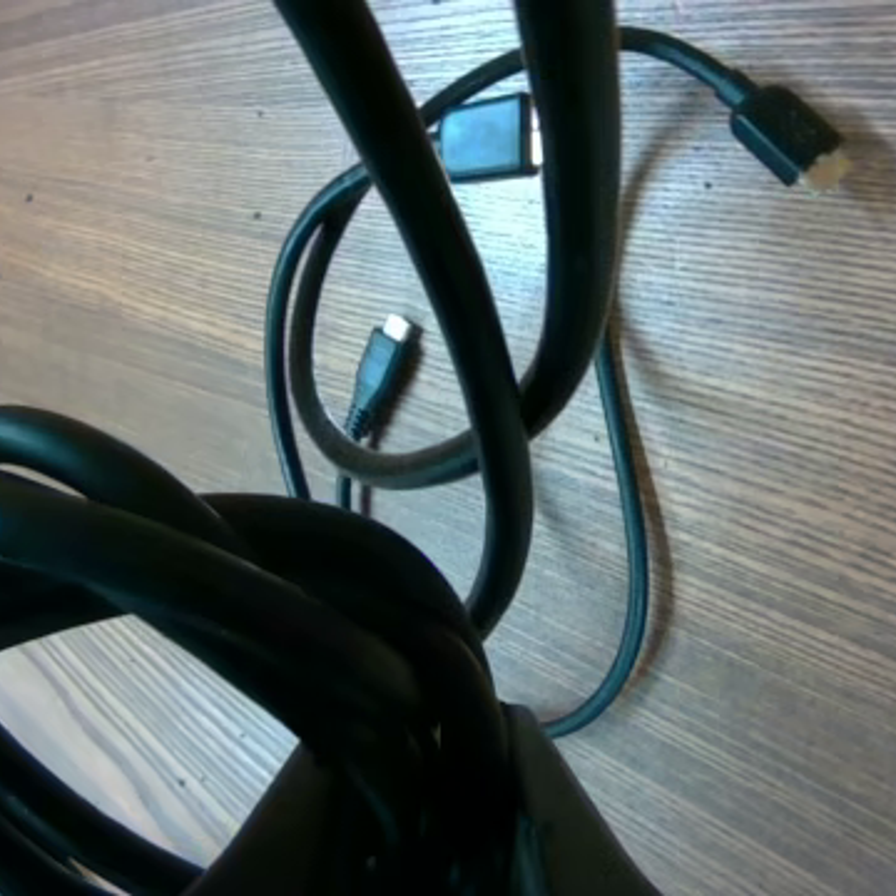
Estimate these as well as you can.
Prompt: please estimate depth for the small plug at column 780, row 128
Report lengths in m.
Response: I'd say 0.191 m.

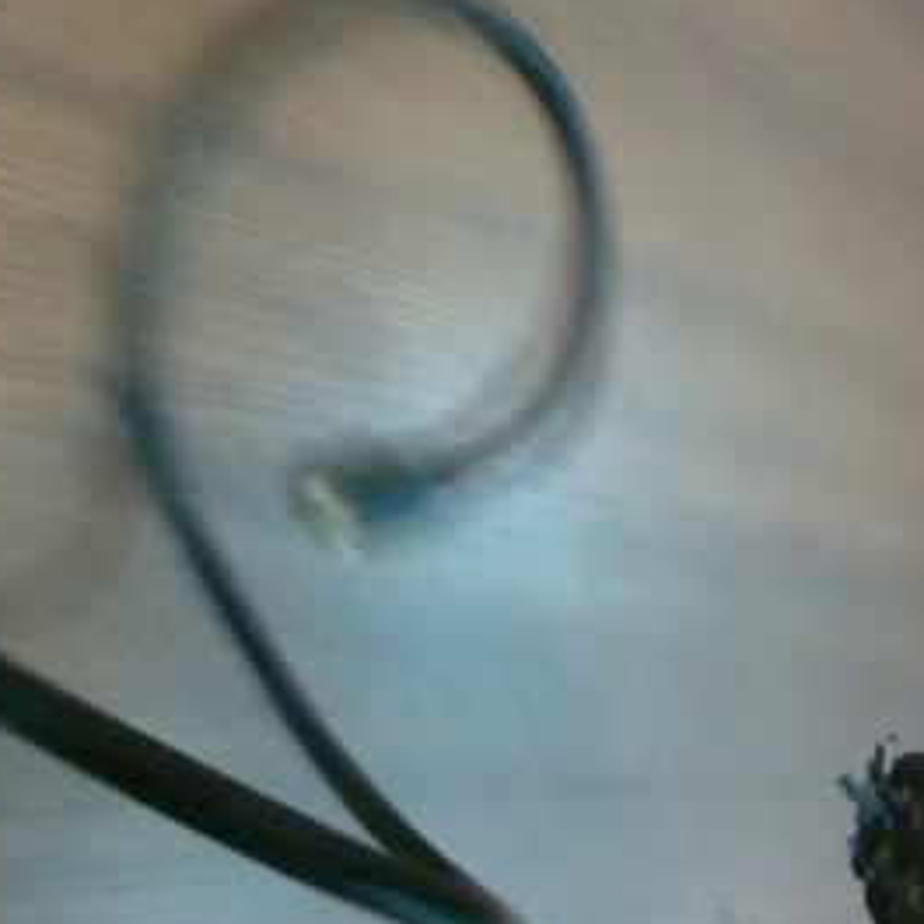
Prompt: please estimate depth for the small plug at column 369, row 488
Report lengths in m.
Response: I'd say 0.243 m.

